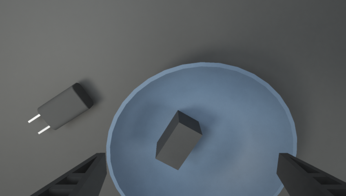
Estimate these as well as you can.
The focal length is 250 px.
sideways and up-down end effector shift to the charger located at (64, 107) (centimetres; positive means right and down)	(-9.8, 0.0)
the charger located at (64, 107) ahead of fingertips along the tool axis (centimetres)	8.9
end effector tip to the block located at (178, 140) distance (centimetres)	8.0
